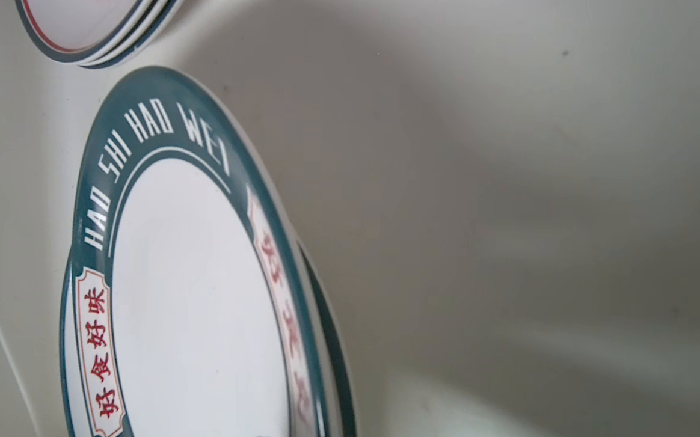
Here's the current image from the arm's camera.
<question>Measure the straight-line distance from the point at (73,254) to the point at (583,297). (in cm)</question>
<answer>about 20.3 centimeters</answer>
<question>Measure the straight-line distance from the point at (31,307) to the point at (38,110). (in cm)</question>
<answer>about 10.6 centimeters</answer>
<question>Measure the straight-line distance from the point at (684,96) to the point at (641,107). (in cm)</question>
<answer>about 0.6 centimeters</answer>
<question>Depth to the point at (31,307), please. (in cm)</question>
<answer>about 20.6 centimeters</answer>
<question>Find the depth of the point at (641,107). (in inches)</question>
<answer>about 3.5 inches</answer>
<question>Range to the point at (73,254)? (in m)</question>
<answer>about 0.180 meters</answer>
